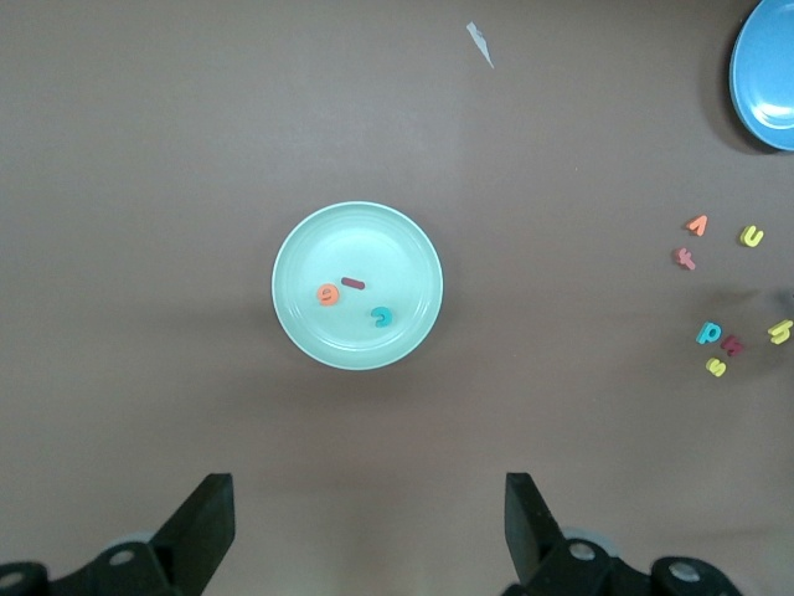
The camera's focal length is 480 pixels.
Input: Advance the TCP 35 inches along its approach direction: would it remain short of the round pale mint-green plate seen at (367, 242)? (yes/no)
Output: no
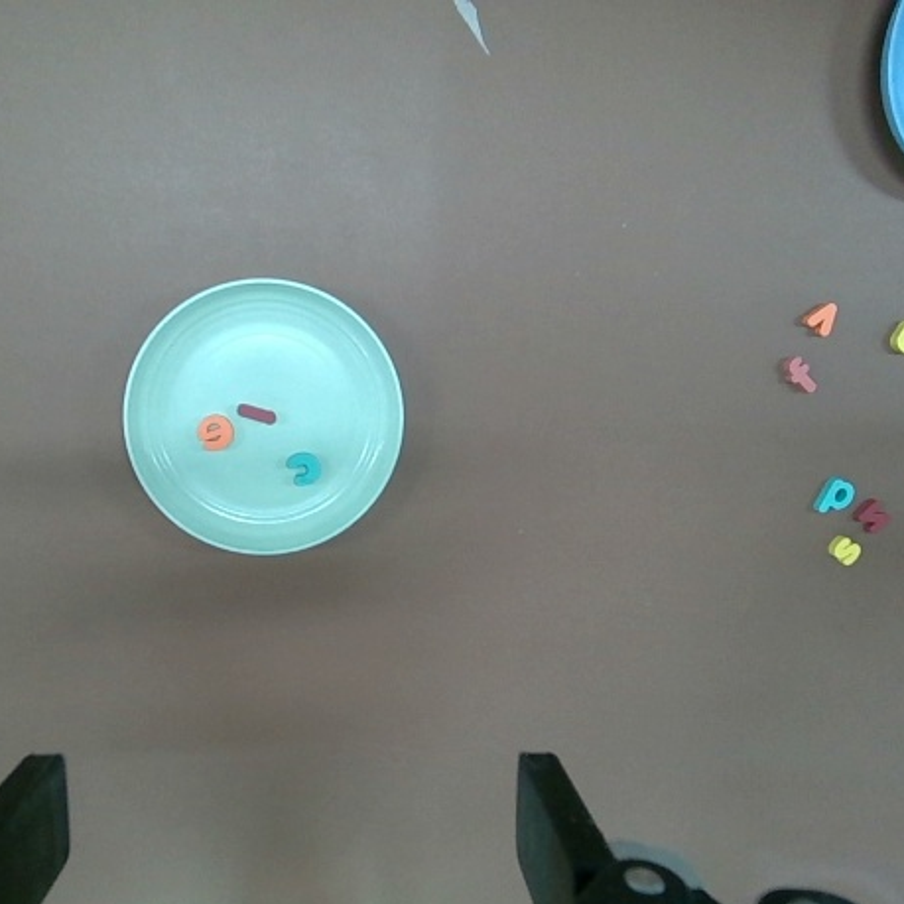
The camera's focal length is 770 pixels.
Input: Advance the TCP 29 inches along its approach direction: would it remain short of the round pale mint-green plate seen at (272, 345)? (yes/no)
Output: no
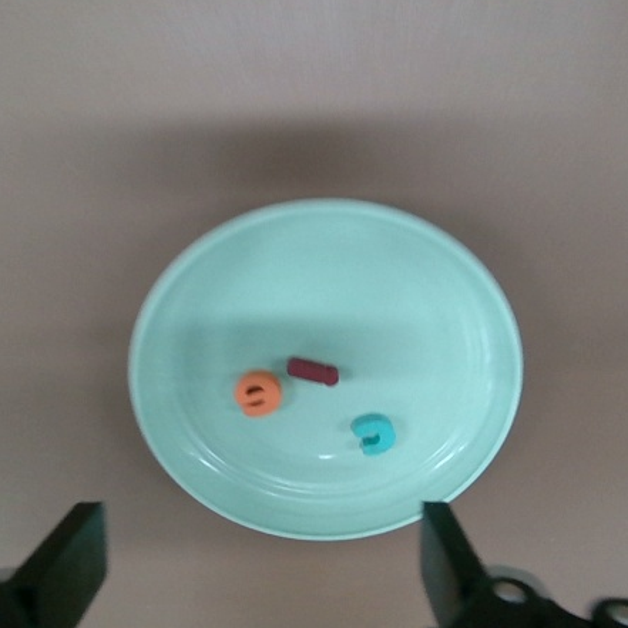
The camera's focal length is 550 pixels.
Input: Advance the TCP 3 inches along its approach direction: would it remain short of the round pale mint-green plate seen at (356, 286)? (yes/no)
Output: yes
